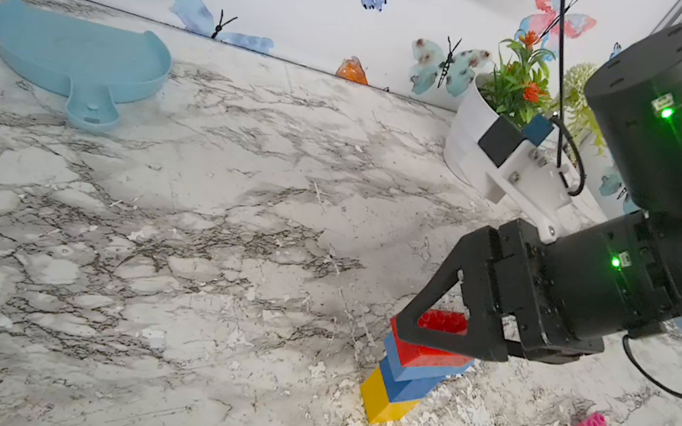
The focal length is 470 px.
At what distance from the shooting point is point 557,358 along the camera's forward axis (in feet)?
0.821

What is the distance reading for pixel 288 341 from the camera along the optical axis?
0.408 metres

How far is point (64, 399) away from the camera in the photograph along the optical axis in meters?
0.327

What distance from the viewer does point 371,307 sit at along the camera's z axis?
464mm

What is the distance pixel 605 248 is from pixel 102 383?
1.065 feet

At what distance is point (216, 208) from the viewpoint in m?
0.472

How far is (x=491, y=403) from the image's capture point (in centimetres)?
44.2

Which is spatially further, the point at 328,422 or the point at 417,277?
the point at 417,277

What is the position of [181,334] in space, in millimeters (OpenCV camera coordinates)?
(-117, 88, 380)

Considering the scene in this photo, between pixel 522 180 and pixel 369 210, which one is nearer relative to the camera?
pixel 522 180

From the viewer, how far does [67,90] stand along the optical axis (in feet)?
1.582

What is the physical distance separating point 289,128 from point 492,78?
0.289 metres

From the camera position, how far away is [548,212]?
269 millimetres

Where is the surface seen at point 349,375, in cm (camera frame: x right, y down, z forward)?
(1.0, 13.3, 40.7)

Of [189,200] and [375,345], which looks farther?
[189,200]

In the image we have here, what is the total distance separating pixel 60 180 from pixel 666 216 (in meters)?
0.440

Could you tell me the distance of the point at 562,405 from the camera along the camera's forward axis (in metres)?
0.475

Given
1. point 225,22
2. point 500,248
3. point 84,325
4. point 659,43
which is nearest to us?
point 659,43

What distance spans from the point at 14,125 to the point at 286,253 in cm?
24.5

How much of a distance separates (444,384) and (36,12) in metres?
0.541

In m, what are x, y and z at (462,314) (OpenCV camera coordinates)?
(0.079, 0.061, 0.292)

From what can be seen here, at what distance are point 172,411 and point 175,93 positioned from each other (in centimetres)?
33.4

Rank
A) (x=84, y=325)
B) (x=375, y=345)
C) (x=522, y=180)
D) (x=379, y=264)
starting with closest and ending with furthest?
(x=522, y=180)
(x=84, y=325)
(x=375, y=345)
(x=379, y=264)
